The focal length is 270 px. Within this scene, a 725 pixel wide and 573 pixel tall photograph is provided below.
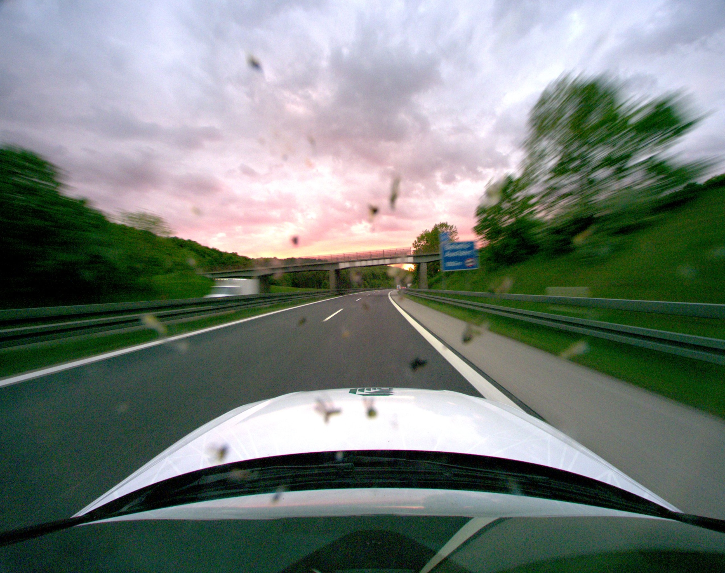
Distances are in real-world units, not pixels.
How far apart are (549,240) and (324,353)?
18877mm

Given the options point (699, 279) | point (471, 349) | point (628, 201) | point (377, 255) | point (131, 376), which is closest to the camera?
point (131, 376)

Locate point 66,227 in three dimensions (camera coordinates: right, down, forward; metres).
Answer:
(-23.16, -4.32, 20.88)

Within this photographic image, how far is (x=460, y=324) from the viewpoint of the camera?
10409 millimetres

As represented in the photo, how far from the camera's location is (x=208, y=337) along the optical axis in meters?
8.51

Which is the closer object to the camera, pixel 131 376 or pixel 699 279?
pixel 131 376

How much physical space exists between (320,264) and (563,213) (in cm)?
3645

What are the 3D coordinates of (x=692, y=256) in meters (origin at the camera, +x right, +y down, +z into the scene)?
(10.28, -0.88, 8.58)

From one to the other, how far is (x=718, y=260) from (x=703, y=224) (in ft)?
13.7

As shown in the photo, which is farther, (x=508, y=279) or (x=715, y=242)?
(x=508, y=279)

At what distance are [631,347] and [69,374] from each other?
10.5 m

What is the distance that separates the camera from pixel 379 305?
2197 cm

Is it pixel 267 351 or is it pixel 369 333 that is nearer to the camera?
pixel 267 351

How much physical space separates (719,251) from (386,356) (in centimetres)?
1013

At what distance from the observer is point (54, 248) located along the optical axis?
22548mm

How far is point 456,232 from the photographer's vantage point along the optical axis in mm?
61158

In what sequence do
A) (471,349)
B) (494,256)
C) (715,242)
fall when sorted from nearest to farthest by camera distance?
(471,349)
(715,242)
(494,256)

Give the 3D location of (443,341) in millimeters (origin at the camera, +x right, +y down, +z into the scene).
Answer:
(2064, 1516, 7393)

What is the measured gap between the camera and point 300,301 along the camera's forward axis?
92.8 ft

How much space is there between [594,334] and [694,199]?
15.7 metres

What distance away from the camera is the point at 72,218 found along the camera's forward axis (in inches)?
870

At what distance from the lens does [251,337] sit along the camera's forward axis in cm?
840

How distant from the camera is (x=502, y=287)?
18269 millimetres
